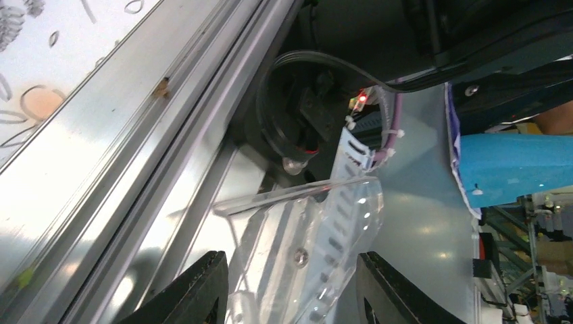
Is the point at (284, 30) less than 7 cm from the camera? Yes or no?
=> no
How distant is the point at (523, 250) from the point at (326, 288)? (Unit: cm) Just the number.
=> 345.9
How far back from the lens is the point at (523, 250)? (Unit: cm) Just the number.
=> 272.8
